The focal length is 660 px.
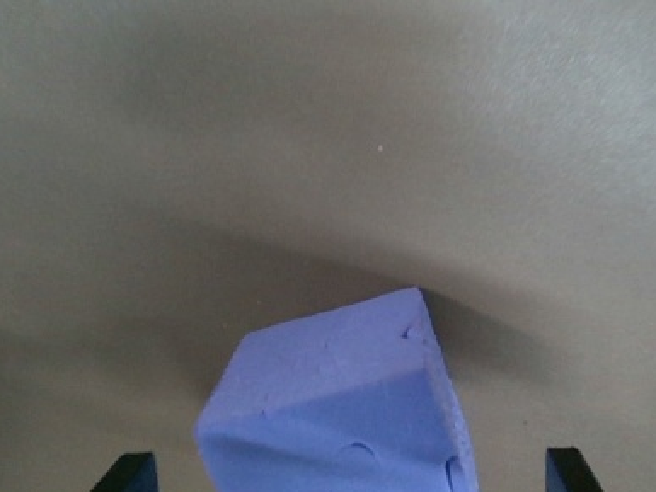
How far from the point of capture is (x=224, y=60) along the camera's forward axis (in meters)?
0.198

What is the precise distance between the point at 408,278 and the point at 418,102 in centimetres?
5.5

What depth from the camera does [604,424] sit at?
211mm

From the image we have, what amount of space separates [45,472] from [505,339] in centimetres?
16.7

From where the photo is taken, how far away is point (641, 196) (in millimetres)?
190

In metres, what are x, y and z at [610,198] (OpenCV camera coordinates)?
(0.086, -0.014, 0.192)

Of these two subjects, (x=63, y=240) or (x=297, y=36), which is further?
(x=63, y=240)

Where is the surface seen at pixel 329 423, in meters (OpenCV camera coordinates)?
(0.001, 0.040, 0.153)

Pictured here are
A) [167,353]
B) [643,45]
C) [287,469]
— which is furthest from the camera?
[167,353]

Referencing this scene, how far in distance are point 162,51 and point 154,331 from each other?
0.089 meters

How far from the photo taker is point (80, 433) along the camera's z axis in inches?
9.40

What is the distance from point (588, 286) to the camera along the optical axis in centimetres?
20.0

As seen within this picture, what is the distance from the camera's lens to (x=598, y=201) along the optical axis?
7.58 inches

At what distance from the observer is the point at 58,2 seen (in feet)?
0.657

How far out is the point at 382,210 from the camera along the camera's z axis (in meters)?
0.203

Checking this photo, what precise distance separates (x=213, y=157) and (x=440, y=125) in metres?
0.070

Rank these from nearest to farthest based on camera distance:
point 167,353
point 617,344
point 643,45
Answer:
point 643,45 → point 617,344 → point 167,353

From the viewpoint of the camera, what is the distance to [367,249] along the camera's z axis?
20.7 cm

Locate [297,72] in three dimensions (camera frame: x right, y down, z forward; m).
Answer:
(-0.009, -0.052, 0.195)

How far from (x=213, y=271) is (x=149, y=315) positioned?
27 mm

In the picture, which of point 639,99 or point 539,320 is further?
point 539,320

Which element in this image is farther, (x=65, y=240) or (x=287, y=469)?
(x=65, y=240)

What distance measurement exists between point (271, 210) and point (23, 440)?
0.123m
